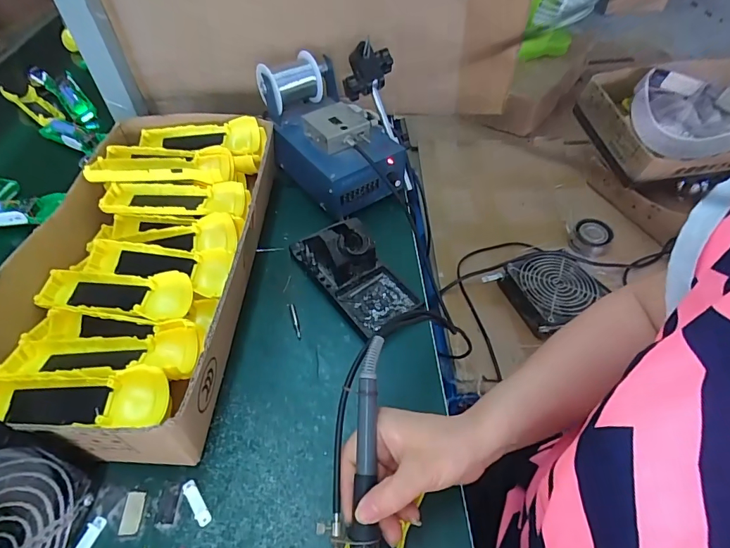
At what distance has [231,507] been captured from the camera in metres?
0.34

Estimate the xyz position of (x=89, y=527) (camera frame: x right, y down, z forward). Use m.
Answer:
(-0.214, 0.197, 0.327)

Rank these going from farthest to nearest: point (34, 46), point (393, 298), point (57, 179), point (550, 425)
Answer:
point (57, 179), point (34, 46), point (393, 298), point (550, 425)

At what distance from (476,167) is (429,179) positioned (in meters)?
0.14

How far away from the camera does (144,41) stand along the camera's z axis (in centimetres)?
72.5

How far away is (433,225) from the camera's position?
2.503 ft

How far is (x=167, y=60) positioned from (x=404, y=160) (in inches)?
19.75

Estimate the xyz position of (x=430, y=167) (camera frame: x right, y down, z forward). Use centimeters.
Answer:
(13.1, -21.5, 87.1)

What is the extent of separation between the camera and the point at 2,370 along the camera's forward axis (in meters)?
0.36

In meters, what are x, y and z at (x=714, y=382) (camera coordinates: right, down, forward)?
(0.161, 0.050, 0.202)

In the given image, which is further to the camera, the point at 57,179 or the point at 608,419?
the point at 57,179

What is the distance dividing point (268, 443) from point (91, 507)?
0.474ft

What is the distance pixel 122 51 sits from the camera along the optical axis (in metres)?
0.63

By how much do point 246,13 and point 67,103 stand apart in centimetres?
44.4

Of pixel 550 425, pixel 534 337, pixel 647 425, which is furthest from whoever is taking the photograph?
pixel 534 337

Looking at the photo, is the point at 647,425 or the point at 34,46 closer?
the point at 647,425

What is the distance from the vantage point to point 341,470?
0.30m

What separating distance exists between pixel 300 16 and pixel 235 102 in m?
0.18

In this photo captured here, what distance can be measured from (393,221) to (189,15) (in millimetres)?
451

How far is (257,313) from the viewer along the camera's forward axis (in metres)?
0.47

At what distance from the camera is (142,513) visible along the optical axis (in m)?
0.34

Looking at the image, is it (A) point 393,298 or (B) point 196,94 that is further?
(B) point 196,94

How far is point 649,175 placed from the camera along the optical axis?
0.75m
